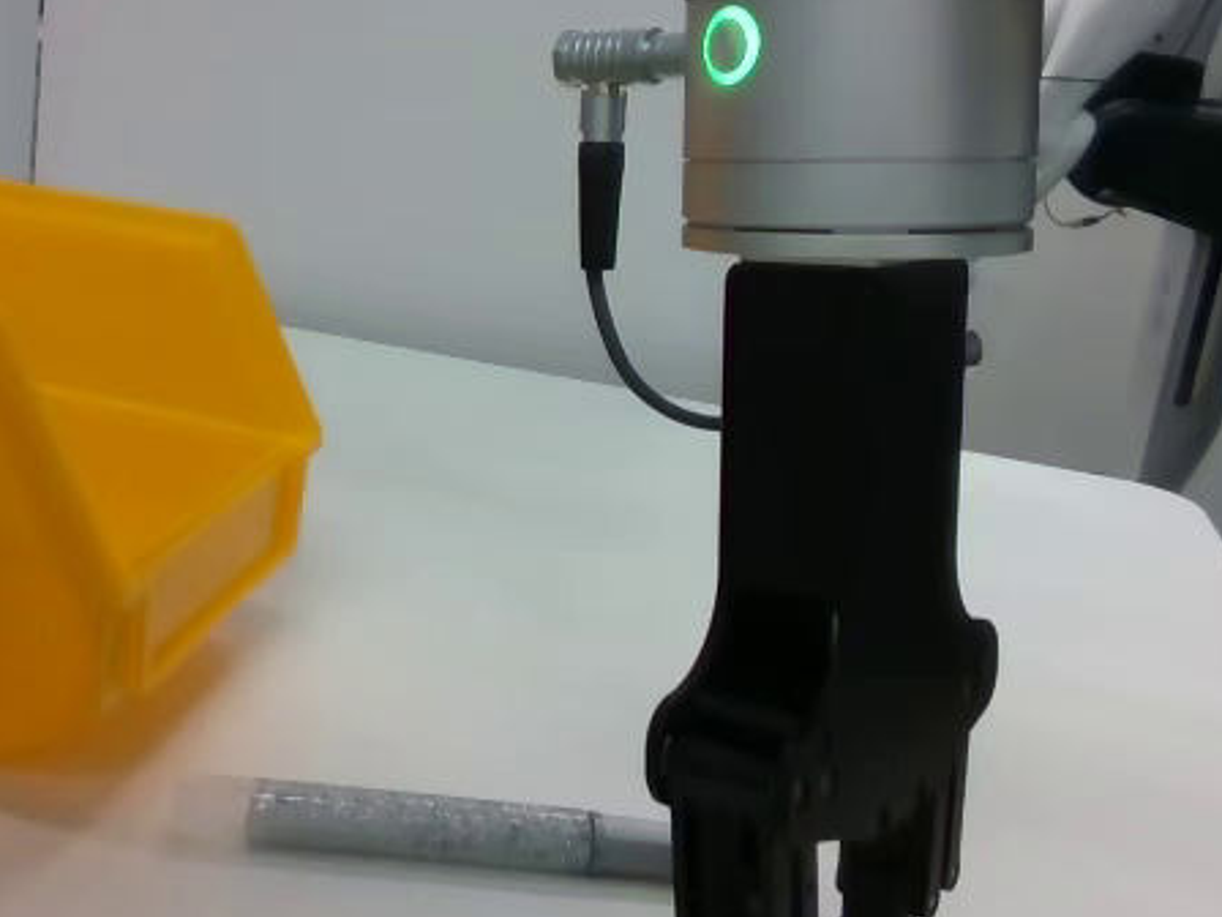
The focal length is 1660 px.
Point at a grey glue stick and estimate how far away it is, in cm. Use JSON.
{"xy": [456, 831], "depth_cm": 38.7}
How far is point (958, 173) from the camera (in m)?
0.25
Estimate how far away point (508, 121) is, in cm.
84.9
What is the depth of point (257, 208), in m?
0.89
